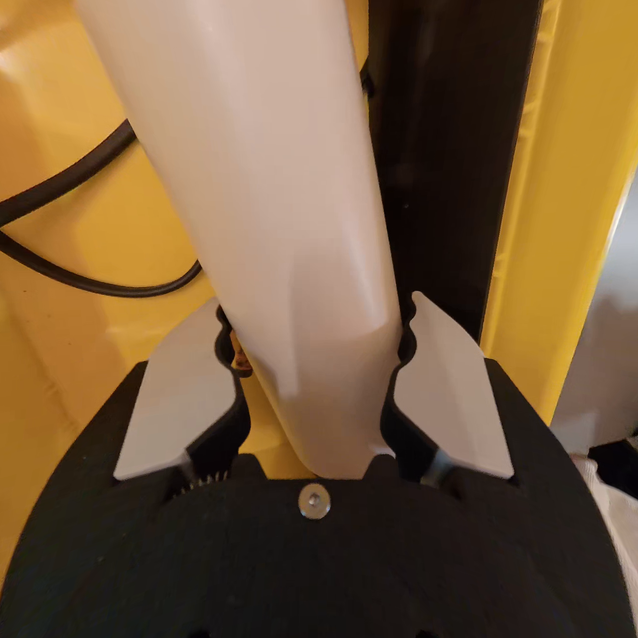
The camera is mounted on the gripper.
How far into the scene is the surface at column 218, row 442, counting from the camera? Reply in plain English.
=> The surface at column 218, row 442 sits 2.6 in from the camera.
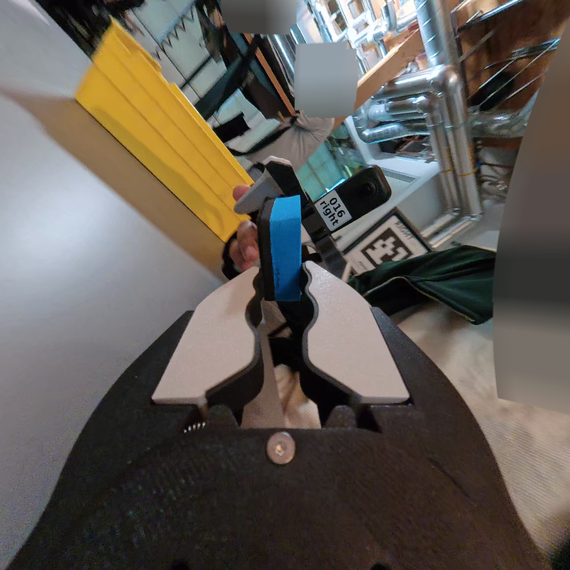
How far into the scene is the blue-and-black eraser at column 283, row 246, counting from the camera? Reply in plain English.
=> The blue-and-black eraser at column 283, row 246 sits 4.8 in from the camera.
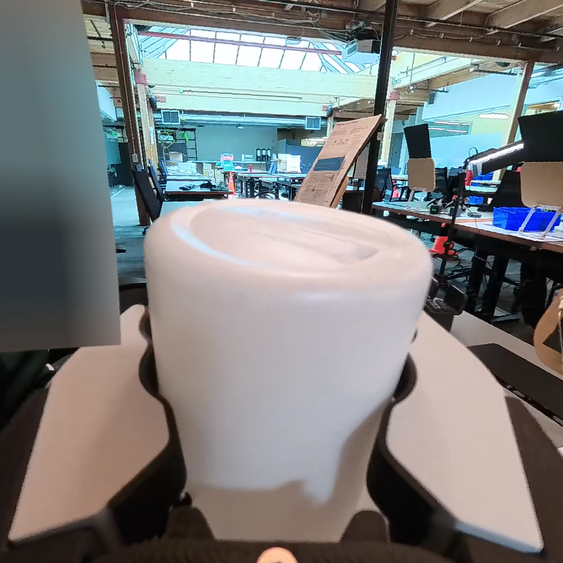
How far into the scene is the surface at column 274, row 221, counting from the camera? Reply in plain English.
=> The surface at column 274, row 221 sits 3.9 in from the camera.
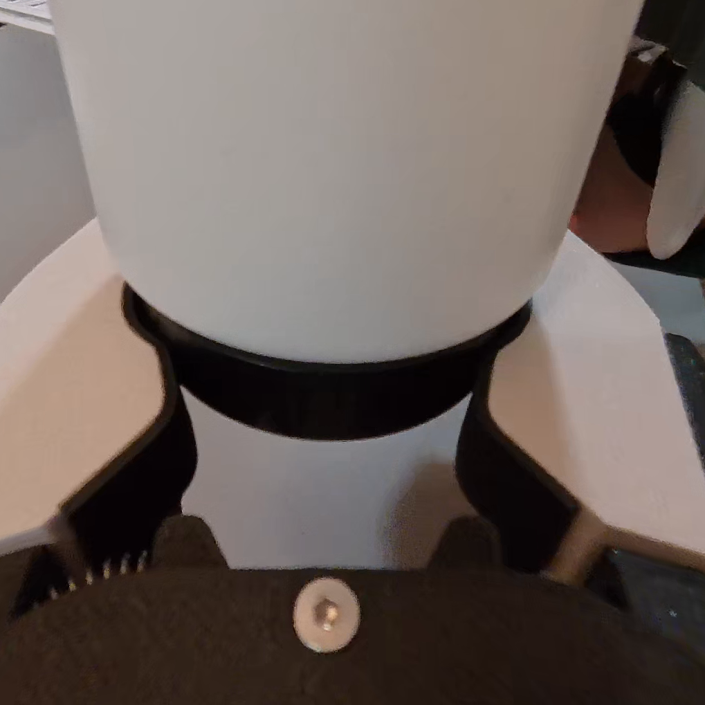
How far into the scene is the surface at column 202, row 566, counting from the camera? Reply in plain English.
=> The surface at column 202, row 566 sits 2.5 in from the camera.
